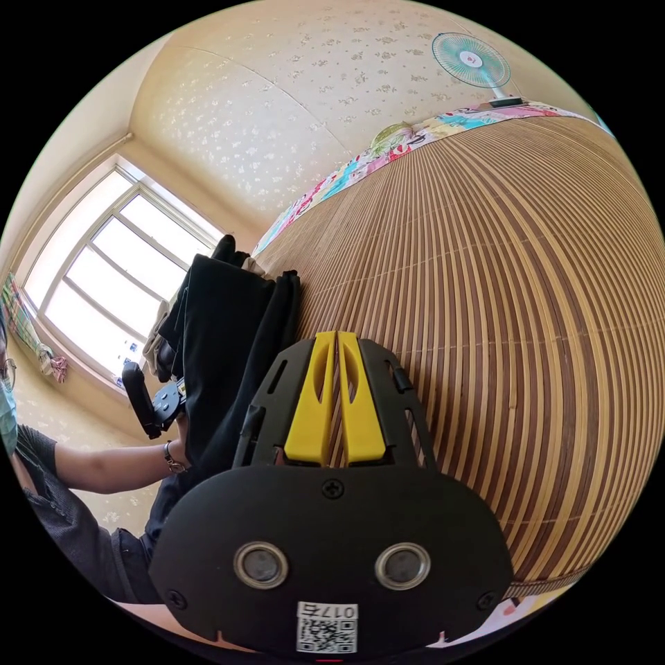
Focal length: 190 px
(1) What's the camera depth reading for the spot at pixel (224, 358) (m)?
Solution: 0.307
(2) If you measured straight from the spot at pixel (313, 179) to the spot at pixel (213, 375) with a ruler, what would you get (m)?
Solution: 1.729
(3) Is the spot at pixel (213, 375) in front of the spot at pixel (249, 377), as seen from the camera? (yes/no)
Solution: No
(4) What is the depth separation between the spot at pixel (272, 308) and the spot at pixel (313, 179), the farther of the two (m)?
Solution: 0.988
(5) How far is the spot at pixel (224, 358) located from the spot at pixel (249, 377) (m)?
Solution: 0.119
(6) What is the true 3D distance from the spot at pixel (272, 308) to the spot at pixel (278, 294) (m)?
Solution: 0.038
